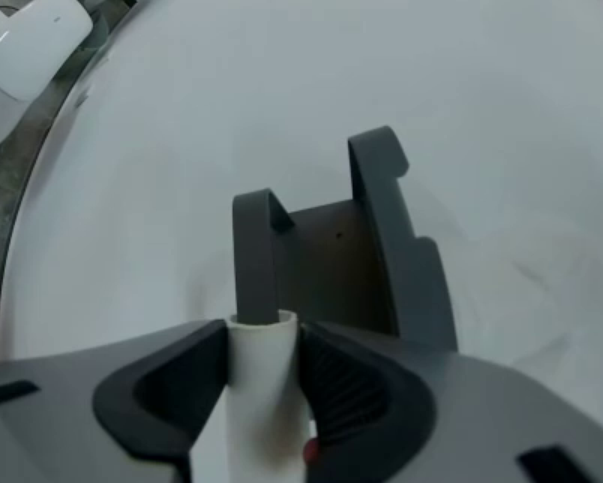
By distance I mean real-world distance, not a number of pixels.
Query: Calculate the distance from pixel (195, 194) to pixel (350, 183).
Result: Roughly 6.3 inches in a straight line.
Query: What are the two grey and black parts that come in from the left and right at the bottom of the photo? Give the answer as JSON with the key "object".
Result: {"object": "gripper fingers"}
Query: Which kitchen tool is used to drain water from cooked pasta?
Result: a colander
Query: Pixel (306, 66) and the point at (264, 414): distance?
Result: They're about 12.9 inches apart.
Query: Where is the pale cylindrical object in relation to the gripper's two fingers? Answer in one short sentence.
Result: It is between the gripper's two fingers.
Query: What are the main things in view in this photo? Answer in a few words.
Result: gripper fingers, a white cylinder, a dark grey holder, a white surface
